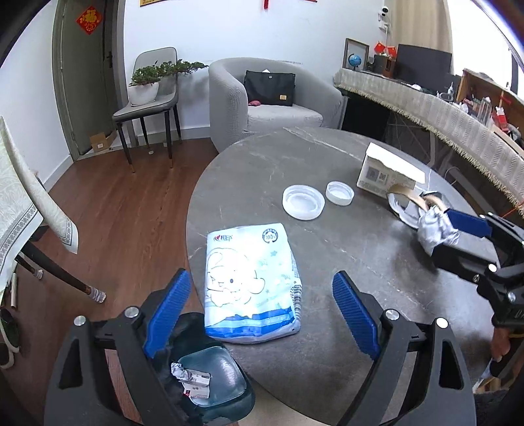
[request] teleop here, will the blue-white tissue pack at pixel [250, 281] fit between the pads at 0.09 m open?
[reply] yes
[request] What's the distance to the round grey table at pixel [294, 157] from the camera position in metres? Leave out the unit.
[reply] 0.269
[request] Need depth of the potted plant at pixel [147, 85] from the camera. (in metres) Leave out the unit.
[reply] 0.892
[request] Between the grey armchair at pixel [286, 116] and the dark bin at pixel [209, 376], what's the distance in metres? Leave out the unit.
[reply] 1.155
